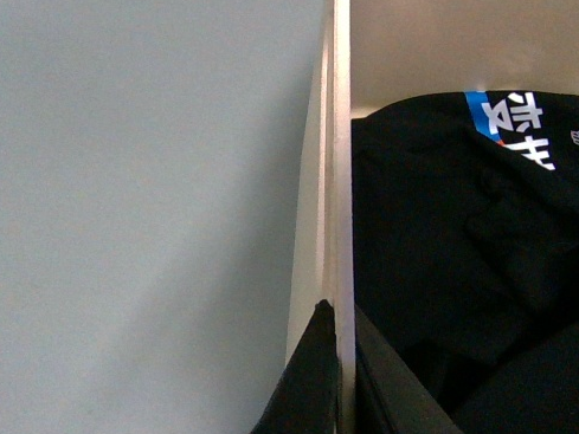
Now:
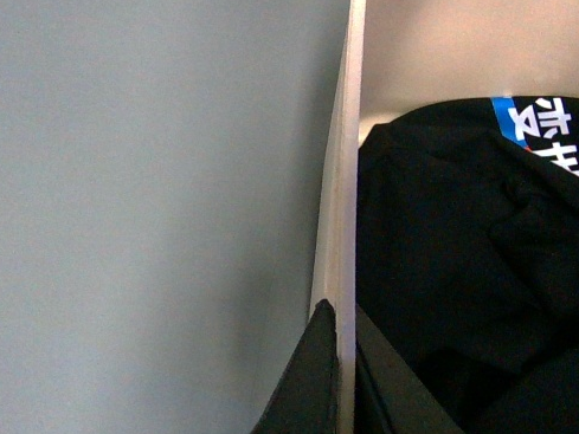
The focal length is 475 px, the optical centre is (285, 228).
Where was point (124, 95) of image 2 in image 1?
[162, 6]
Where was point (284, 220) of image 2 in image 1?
[291, 99]
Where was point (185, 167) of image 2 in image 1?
[212, 60]
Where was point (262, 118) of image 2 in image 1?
[272, 24]
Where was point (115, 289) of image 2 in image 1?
[159, 148]
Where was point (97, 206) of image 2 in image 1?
[143, 88]
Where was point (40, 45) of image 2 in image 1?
out of view
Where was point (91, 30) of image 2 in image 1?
out of view
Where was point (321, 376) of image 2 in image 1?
on the gripper
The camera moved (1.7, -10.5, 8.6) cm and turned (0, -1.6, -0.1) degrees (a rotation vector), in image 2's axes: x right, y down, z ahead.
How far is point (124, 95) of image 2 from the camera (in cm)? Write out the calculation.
In image 1: (162, 6)
Lens distortion: small
Corrected for the turn = (162, 6) rotated by (0, 1.6, 0.1) degrees = (176, 7)
Parallax in y = 7 − 95 = -88 px
Pixels from centre = 7 − 228 = -221 px
Depth = (focal length × move down − pixels from centre × move ahead) ÷ parallax = (475 × (-10.5) − (-221) × 8.6) ÷ (-88) = (-4987.5 − (-1900.6)) ÷ (-88) = -3086.9 ÷ (-88) = 35.1 cm
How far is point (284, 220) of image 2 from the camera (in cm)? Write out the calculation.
In image 1: (291, 99)
Lens distortion: small
Corrected for the turn = (291, 99) rotated by (0, 1.6, 0.1) degrees = (305, 99)
Parallax in y = 99 − 220 = -121 px
Pixels from centre = 99 − 228 = -129 px
Depth = (focal length × move down − pixels from centre × move ahead) ÷ parallax = (475 × (-10.5) − (-129) × 8.6) ÷ (-121) = (-4987.5 − (-1109.4)) ÷ (-121) = -3878.1 ÷ (-121) = 32.1 cm
